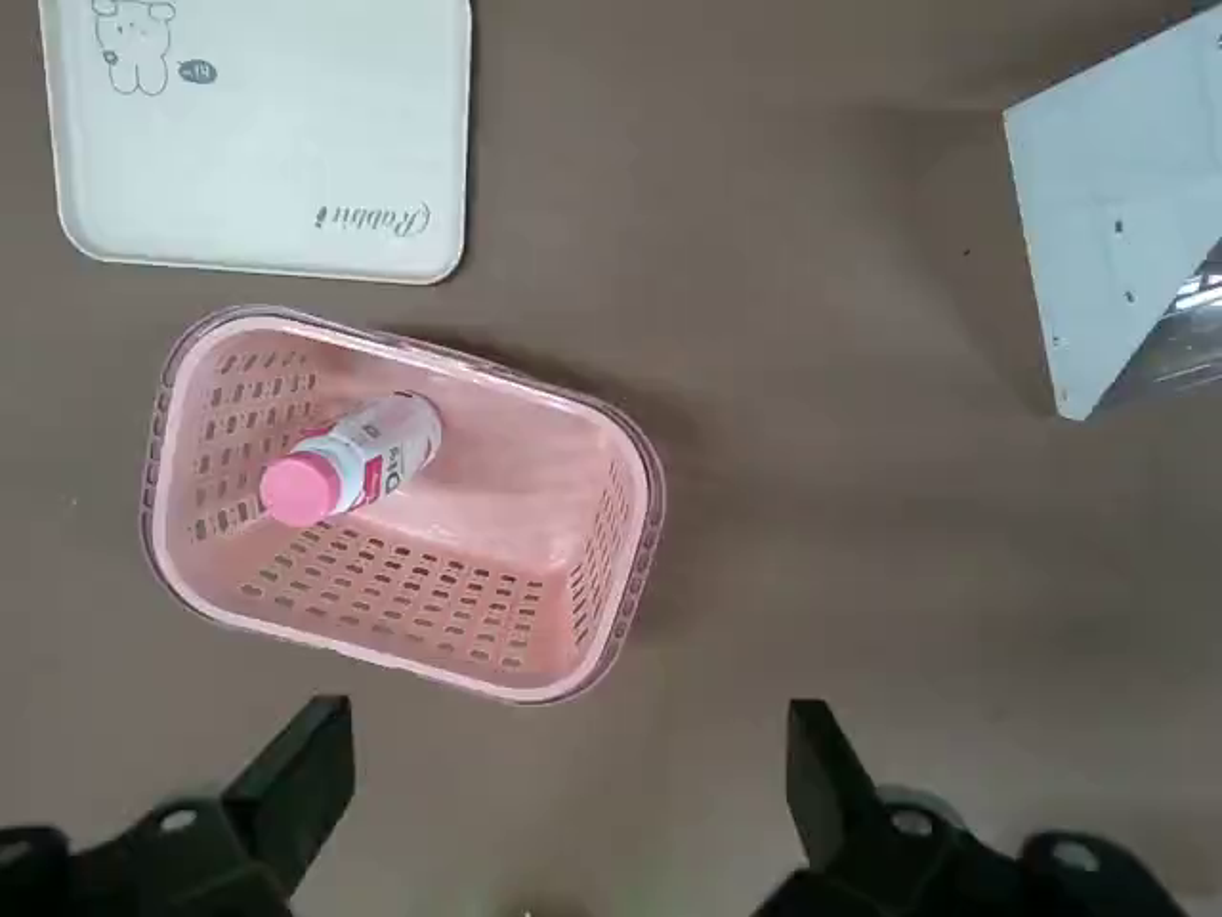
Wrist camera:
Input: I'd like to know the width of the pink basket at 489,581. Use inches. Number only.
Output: 7.8
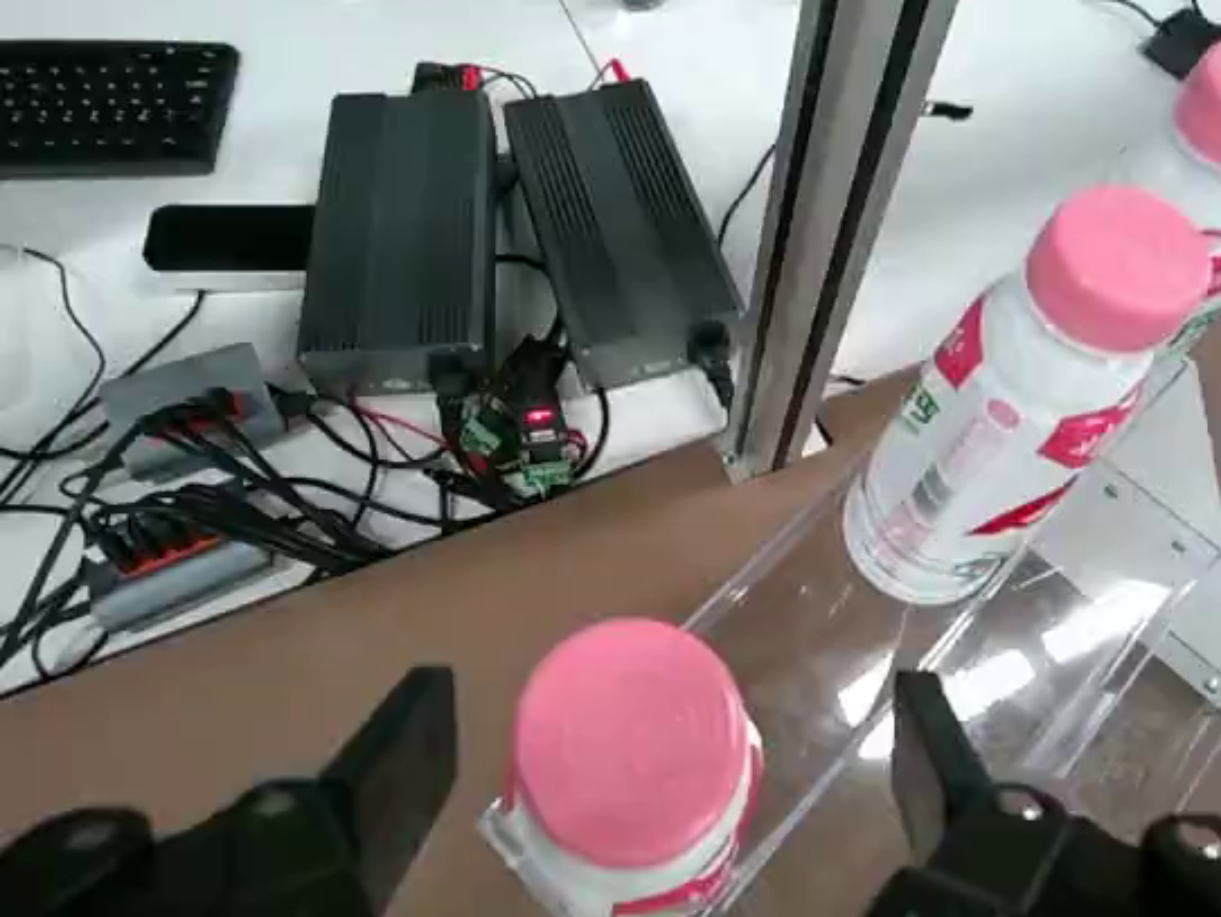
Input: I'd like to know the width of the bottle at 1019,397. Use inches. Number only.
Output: 2.0
